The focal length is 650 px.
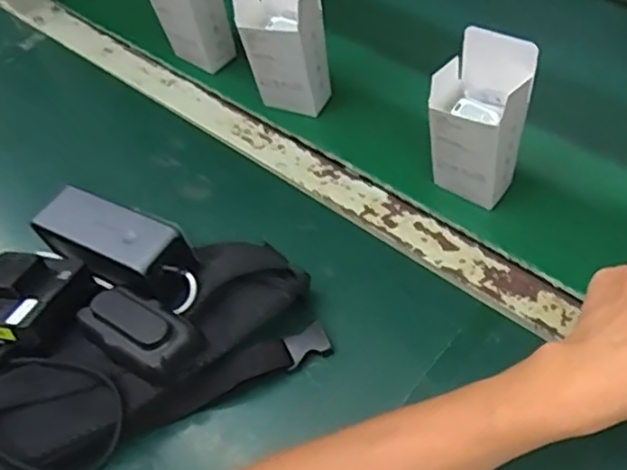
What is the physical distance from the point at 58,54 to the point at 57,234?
0.302 m

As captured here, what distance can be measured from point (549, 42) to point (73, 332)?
578mm

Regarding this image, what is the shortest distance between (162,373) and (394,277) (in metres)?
0.197

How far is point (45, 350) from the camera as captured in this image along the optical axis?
517 mm

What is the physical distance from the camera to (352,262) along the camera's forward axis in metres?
0.559

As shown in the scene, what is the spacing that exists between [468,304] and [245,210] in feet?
0.721

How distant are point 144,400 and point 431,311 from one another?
0.741 feet

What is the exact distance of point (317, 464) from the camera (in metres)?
0.373

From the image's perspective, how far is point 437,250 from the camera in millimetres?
554

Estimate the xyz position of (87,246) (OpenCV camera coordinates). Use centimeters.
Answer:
(-17.5, 1.0, 54.4)

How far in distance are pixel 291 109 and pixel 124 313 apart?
0.943 feet

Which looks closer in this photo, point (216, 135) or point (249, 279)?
point (249, 279)

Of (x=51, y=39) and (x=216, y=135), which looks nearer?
(x=216, y=135)

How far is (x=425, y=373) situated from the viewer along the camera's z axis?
1.620 ft

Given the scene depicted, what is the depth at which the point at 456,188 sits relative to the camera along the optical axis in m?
0.592

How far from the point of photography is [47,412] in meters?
0.483

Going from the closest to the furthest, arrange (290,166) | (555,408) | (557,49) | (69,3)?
(555,408) → (290,166) → (557,49) → (69,3)

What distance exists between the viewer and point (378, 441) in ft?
1.223

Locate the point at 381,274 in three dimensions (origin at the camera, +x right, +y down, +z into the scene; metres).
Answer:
(0.058, 0.034, 0.546)

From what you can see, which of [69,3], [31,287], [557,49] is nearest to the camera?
[31,287]

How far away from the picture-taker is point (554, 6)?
0.745m

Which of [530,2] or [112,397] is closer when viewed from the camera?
[112,397]

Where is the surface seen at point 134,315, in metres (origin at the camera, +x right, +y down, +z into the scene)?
(-0.132, 0.061, 0.510)
